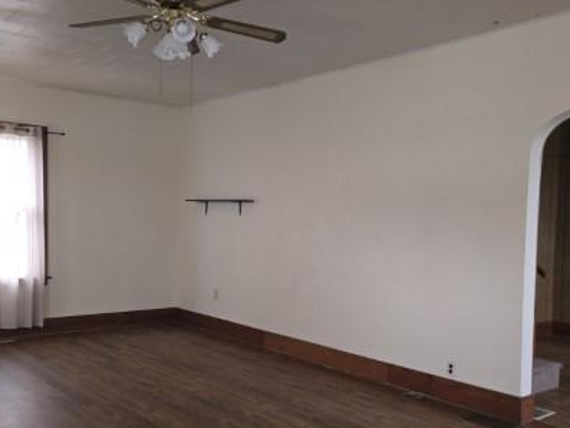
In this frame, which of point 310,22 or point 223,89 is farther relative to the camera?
point 223,89

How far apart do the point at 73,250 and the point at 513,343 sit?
200 inches

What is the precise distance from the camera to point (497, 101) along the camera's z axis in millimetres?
4259

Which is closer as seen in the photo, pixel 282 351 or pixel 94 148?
pixel 282 351

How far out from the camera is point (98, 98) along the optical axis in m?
7.28

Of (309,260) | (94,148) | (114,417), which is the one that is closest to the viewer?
(114,417)

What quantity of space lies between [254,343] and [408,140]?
284 centimetres

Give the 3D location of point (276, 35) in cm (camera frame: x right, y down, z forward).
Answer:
(-4, -99, 342)

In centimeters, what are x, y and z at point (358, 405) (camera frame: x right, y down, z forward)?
(55, 144, 438)

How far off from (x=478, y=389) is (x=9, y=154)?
527 cm

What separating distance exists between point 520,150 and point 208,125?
422cm

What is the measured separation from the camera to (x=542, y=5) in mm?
3759

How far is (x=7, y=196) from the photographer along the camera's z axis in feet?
21.3

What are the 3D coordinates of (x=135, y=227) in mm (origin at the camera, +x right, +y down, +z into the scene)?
(-1866, 181, 7585)

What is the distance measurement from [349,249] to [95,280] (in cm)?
346

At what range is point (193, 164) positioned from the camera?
769 cm

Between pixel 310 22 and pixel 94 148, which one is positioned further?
pixel 94 148

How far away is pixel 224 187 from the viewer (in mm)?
7090

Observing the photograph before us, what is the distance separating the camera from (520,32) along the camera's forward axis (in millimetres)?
4135

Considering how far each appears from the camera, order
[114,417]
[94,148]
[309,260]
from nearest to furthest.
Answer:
1. [114,417]
2. [309,260]
3. [94,148]

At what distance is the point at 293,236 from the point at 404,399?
210 cm

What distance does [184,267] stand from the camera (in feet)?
25.5

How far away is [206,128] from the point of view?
24.5ft
